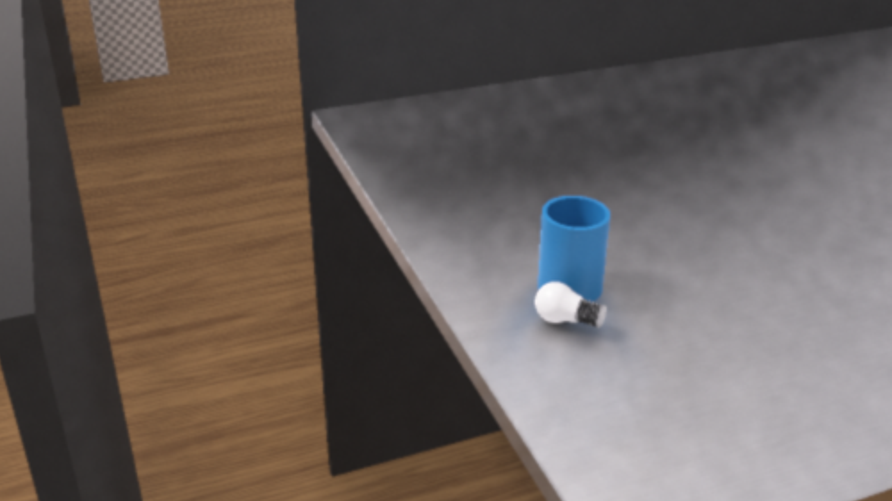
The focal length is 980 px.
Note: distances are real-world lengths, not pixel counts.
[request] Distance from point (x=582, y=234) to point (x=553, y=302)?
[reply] 7.8 cm.
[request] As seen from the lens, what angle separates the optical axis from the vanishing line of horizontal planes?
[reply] 32°.
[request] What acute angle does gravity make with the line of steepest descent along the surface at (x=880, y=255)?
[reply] 90°.
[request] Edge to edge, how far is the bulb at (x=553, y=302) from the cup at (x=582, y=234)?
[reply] 0.7 cm.
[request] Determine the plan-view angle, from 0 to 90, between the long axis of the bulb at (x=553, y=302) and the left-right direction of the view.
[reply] 29°.
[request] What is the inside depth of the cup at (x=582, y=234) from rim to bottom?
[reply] 9.4 cm.
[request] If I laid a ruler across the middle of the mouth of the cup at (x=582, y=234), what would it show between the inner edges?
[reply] 6.5 cm.
